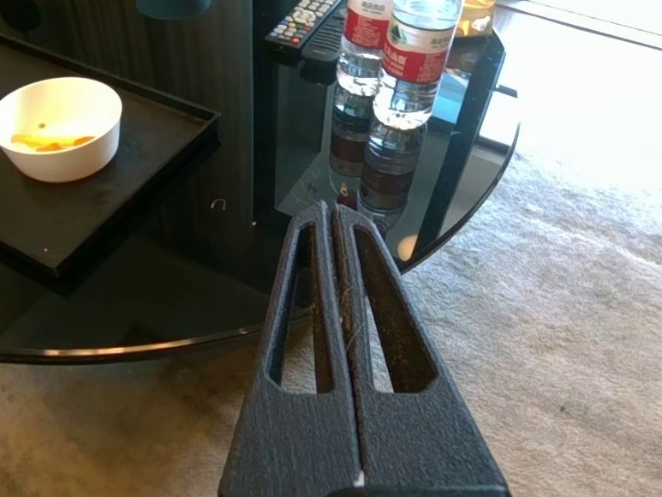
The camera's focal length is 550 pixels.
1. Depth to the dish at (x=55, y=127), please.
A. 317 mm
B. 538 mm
B. 538 mm
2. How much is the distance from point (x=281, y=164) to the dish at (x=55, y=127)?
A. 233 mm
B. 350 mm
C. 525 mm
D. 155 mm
A. 233 mm
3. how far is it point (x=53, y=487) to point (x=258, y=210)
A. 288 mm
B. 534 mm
B. 534 mm
